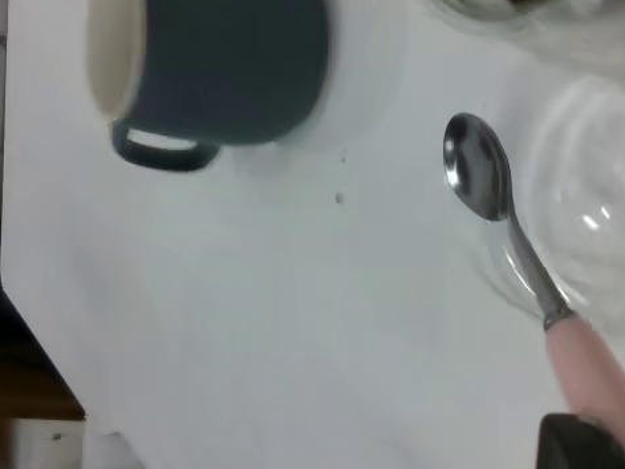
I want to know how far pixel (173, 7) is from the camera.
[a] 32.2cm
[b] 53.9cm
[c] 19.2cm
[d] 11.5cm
a
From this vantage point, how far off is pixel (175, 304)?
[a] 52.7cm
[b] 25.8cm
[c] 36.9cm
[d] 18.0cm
a
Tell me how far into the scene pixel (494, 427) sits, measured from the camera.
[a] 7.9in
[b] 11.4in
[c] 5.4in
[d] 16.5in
b
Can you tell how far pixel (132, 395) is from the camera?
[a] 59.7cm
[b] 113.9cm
a
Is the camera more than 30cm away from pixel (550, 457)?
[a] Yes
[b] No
b
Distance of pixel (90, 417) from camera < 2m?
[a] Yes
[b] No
a
